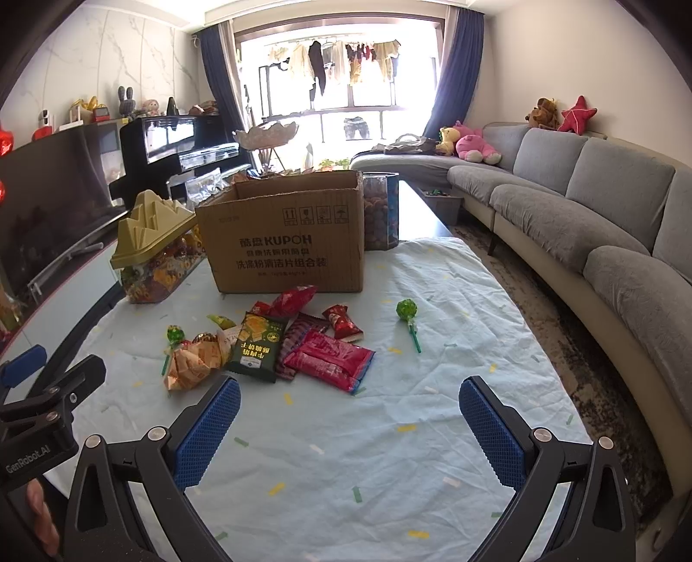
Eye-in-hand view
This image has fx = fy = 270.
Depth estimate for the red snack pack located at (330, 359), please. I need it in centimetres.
Around 25.8 cm.
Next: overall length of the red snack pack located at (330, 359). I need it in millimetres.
73 mm or so.
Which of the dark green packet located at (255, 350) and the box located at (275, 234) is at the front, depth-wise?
Pretty sure it's the dark green packet.
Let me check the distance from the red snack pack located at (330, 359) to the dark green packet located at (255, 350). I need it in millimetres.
Around 78 mm.
